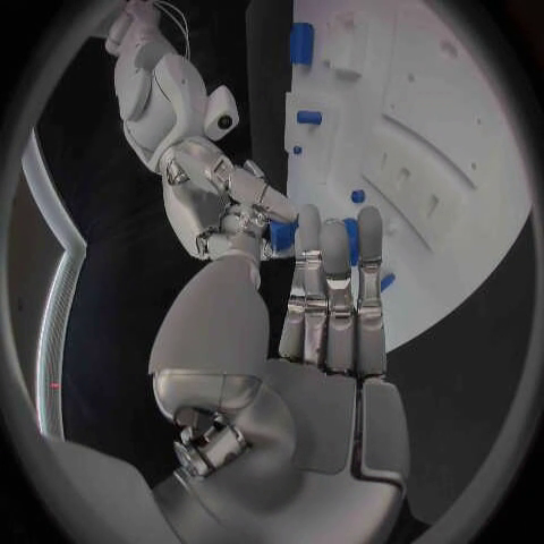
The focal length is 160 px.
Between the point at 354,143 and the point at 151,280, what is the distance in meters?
0.927

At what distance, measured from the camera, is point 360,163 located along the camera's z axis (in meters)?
0.163

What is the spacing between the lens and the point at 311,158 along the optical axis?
0.801ft

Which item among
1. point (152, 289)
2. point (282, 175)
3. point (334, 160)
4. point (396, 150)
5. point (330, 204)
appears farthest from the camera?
point (152, 289)

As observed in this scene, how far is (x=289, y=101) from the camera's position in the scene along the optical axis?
230mm

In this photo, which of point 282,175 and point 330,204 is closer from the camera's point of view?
point 330,204

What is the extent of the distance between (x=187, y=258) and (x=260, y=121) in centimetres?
61.9

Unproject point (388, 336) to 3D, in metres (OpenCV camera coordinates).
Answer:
(0.170, 0.078, 0.191)

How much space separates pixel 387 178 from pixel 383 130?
43 mm

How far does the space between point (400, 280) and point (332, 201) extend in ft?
0.483

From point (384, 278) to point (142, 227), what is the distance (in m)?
1.301

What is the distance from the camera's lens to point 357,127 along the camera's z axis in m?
0.145

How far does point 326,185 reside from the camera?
0.794ft

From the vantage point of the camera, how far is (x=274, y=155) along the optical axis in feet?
1.347

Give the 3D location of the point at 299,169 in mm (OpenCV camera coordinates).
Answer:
(50, -173, 298)

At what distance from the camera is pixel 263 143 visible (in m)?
0.459

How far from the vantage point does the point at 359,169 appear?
0.167 metres

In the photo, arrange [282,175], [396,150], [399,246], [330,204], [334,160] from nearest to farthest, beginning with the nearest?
1. [396,150]
2. [399,246]
3. [334,160]
4. [330,204]
5. [282,175]

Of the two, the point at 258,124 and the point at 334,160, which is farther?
the point at 258,124

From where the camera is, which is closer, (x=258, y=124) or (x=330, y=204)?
(x=330, y=204)

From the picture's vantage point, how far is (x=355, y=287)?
23.5cm

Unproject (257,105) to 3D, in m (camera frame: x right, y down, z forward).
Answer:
(-0.059, -0.439, 0.399)

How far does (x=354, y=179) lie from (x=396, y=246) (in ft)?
0.299
